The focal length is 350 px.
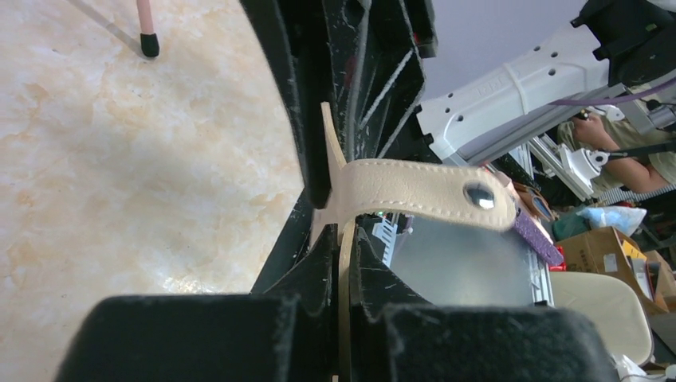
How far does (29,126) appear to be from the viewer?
1.012ft

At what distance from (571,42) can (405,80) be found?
0.976ft

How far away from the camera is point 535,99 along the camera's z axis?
379 mm

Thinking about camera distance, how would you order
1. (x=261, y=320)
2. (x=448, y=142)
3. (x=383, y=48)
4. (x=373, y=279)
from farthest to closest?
(x=448, y=142) > (x=383, y=48) > (x=373, y=279) > (x=261, y=320)

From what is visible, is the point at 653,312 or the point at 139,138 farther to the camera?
the point at 653,312

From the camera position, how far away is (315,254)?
107 mm

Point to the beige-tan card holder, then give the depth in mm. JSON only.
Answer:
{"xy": [398, 190], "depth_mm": 101}

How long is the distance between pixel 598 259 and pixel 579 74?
10.047 ft

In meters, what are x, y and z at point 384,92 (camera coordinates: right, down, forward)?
(0.019, -0.046, 0.161)

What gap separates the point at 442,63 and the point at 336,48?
2.036 ft

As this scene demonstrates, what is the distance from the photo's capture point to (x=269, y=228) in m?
0.42

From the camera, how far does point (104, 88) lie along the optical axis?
366 millimetres

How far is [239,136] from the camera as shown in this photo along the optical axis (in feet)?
1.48

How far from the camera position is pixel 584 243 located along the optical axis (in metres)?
2.85

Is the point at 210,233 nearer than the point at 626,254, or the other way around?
the point at 210,233

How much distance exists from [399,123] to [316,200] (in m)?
0.06

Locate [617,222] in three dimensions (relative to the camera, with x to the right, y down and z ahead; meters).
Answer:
(2.410, 0.277, 2.997)

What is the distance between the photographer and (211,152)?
41.4 cm
